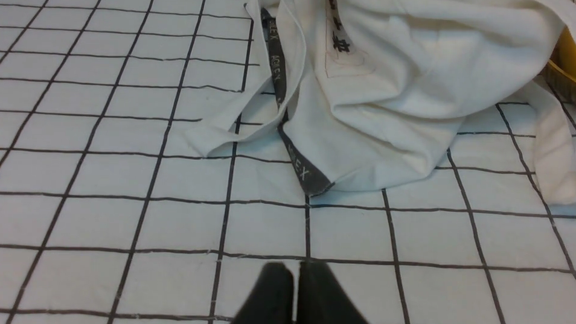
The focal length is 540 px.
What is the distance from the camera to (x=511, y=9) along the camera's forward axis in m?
0.321

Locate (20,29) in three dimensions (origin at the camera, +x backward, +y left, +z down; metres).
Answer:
(-0.461, 0.225, -0.111)

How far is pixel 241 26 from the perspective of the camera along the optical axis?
48.6 centimetres

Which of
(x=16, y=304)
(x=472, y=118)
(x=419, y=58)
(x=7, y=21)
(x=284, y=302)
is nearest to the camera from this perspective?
(x=284, y=302)

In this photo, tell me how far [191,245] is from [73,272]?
0.061 metres

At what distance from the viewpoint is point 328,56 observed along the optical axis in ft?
1.307

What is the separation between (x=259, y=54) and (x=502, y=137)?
19.9 centimetres

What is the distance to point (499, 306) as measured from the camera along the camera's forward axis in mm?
281

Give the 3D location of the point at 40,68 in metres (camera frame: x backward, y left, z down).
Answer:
(-0.420, 0.190, -0.072)

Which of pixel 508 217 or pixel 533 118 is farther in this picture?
pixel 533 118

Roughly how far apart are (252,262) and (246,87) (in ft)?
0.552

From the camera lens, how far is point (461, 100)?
343 mm

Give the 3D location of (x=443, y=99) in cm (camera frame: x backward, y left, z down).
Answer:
(-34.7, -9.9, -4.0)

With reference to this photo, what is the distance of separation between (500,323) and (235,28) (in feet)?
1.075

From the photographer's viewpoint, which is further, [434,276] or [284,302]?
[434,276]

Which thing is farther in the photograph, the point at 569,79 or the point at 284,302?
the point at 569,79

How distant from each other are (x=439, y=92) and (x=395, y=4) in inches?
2.53

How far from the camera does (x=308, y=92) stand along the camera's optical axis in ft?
1.195

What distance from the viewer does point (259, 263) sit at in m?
0.291

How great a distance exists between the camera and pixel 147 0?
515 millimetres

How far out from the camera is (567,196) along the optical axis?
1.042 feet

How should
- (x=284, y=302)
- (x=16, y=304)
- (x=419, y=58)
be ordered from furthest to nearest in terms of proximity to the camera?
(x=419, y=58)
(x=16, y=304)
(x=284, y=302)

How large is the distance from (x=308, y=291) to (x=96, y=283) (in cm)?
20.7
